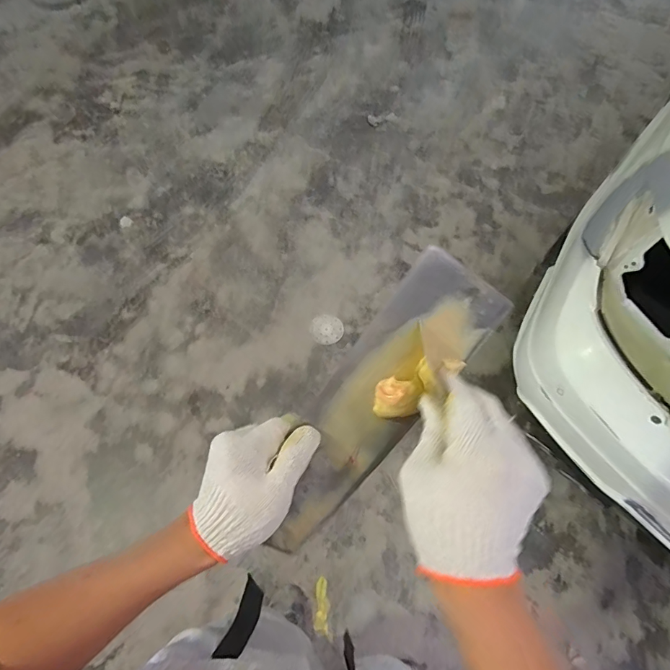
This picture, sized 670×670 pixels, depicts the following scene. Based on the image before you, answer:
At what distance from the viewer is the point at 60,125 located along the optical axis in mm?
2279

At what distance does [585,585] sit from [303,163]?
7.052 ft

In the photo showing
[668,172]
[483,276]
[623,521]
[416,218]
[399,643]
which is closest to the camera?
[668,172]

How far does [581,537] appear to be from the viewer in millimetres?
1382

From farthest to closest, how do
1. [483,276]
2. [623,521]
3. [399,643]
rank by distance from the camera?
[483,276]
[623,521]
[399,643]

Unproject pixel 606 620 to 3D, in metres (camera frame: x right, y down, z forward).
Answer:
(0.824, 0.870, 1.281)

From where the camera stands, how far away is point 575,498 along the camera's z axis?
56.32 inches

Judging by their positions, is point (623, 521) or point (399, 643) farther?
point (623, 521)

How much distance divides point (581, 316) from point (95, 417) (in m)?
1.64

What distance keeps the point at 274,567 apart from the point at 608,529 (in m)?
1.10

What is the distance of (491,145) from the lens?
2.32 m

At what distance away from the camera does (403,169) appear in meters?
2.24

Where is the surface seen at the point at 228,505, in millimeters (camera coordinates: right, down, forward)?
(-88, 141, 338)

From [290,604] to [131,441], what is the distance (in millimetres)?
786

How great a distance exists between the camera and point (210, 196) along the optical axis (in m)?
2.11

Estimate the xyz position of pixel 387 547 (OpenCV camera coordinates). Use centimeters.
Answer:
(16.9, 68.7, 134.0)

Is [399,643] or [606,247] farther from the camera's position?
[399,643]

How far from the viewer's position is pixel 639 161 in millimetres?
1117

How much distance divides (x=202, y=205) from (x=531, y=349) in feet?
5.54

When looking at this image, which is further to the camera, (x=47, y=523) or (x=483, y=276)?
(x=483, y=276)

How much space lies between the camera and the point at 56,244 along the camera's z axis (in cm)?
196.9

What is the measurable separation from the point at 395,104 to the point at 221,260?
1.49 metres

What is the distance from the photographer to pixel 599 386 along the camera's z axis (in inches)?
39.49
